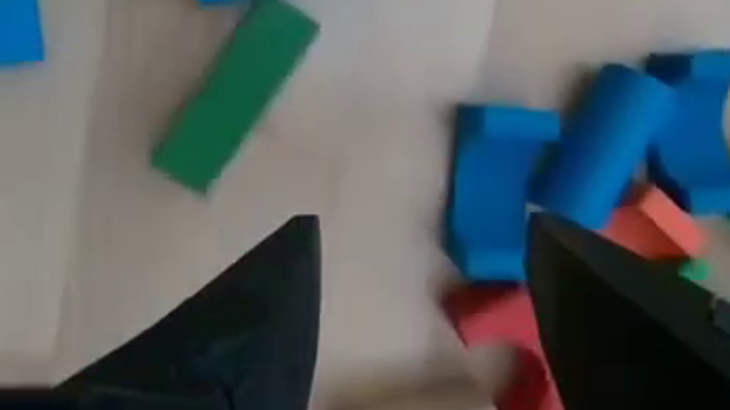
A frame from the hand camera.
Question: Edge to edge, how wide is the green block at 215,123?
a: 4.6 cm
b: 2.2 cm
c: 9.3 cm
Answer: b

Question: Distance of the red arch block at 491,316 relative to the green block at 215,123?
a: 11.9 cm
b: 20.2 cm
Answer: a

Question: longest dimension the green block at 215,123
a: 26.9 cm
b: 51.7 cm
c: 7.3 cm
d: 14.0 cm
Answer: c

